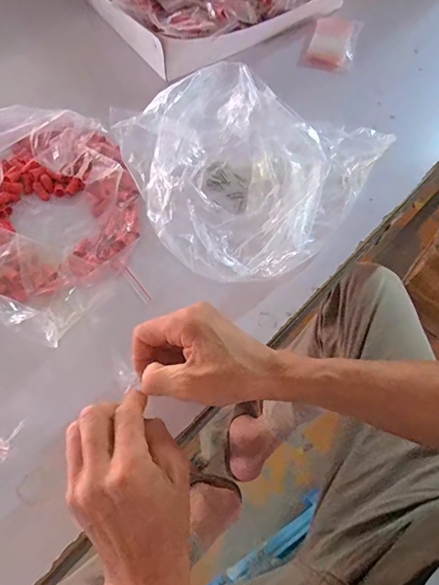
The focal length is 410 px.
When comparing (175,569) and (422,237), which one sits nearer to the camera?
(175,569)

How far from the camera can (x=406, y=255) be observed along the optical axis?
1.31m

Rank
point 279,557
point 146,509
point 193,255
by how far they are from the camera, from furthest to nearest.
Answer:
point 279,557, point 193,255, point 146,509

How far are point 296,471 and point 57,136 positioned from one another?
93.6 cm

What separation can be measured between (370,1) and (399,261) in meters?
0.76

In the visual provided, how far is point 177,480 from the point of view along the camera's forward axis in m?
0.29

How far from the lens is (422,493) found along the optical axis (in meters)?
0.42

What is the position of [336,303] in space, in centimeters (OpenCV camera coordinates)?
(18.3, 1.7, 63.8)

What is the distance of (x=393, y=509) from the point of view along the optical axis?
0.43m

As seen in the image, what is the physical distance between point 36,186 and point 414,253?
116.5 centimetres

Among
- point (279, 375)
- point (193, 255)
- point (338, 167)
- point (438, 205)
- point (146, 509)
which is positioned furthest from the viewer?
point (438, 205)

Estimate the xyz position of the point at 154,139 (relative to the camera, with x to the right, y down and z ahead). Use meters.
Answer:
(-0.065, -0.153, 0.405)

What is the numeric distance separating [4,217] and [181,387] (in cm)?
30.7

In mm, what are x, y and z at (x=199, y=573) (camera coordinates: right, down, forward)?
(-45, 624, 903)

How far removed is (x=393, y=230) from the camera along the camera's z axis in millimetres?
1295

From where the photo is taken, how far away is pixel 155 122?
40.2cm

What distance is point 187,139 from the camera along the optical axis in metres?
0.46

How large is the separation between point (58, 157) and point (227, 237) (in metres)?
0.22

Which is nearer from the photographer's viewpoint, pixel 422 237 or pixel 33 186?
pixel 33 186

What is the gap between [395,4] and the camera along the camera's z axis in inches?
44.08

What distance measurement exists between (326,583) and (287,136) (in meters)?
0.46

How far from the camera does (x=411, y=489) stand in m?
0.43

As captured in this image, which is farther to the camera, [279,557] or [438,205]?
[438,205]
